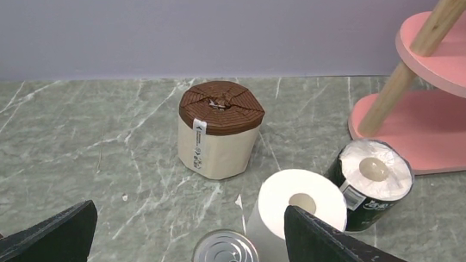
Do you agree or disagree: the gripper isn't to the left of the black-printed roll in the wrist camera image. Disagree
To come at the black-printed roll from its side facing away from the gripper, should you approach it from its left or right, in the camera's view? Right
